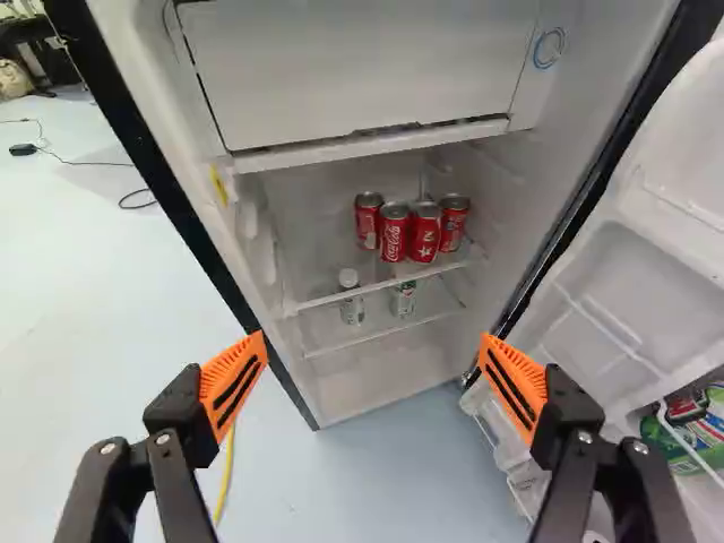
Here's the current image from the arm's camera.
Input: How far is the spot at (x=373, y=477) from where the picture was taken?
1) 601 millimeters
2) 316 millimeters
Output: 1
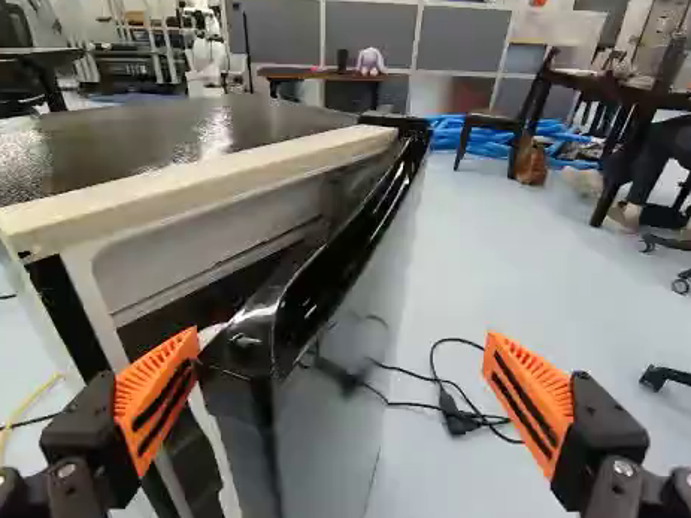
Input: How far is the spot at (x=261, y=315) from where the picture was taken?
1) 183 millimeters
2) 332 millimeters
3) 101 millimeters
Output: 1
